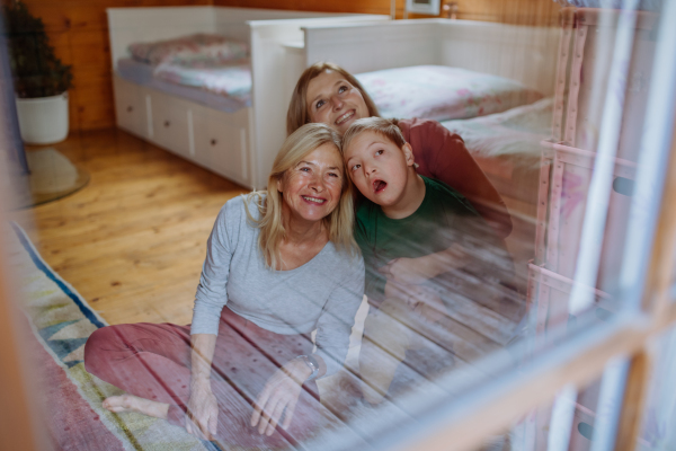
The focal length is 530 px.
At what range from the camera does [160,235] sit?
1.42 meters

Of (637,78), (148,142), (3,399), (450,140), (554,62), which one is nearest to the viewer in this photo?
(3,399)

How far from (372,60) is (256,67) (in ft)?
0.82

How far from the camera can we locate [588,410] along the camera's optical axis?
0.59m

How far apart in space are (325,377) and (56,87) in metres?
0.61

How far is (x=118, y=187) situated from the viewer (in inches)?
56.6

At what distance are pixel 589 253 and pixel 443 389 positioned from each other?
1.10 feet

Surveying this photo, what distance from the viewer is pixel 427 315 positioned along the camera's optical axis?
779mm

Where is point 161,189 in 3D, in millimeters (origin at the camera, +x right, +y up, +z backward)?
(-505, 102, -1513)

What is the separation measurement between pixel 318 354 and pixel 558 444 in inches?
13.7

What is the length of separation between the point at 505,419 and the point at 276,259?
0.49 metres

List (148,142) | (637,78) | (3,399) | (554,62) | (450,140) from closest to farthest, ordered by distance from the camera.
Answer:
(3,399) → (637,78) → (554,62) → (450,140) → (148,142)

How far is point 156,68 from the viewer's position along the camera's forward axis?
1.25 m

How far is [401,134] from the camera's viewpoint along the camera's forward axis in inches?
29.4

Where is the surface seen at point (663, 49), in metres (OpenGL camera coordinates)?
(0.26, 0.14, -0.42)

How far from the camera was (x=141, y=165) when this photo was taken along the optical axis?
139 cm

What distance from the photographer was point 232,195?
848 mm

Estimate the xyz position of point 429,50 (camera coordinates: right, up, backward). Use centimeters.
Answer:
(16, 30, -91)

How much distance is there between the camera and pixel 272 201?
0.73 m

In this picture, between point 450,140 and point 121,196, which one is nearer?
point 450,140

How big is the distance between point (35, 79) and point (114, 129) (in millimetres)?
446

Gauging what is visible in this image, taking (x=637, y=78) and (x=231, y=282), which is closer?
(x=637, y=78)

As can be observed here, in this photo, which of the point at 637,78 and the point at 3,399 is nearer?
the point at 3,399
